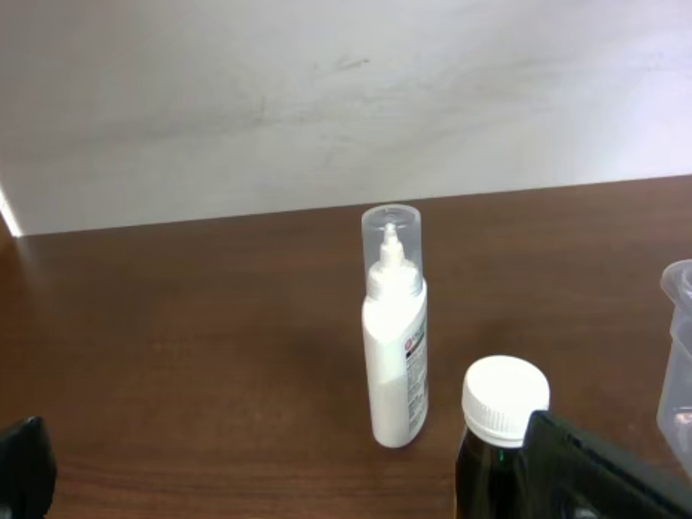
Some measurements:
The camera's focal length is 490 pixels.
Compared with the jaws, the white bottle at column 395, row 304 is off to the right.
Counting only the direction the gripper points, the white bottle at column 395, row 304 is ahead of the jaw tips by 142 mm.
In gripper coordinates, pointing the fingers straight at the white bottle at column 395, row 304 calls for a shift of 53 mm right and 52 mm down.
